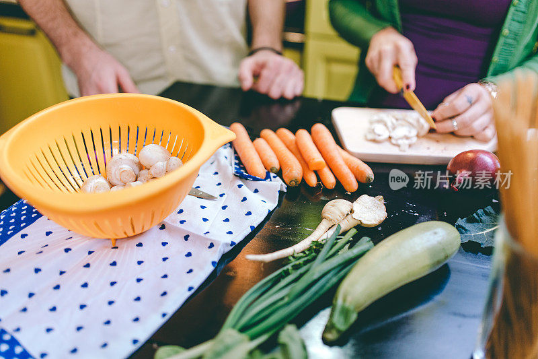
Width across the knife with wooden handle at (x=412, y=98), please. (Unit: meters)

0.019 m

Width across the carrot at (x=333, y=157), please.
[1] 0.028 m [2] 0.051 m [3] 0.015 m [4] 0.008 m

[1]

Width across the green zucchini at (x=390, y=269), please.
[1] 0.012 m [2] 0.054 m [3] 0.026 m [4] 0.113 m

[2]

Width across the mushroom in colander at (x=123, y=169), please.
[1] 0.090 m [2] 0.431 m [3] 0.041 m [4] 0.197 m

[3]

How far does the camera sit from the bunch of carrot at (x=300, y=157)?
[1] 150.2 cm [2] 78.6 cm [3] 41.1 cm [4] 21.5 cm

[2]

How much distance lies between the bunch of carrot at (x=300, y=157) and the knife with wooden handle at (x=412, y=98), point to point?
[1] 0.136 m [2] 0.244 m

[2]

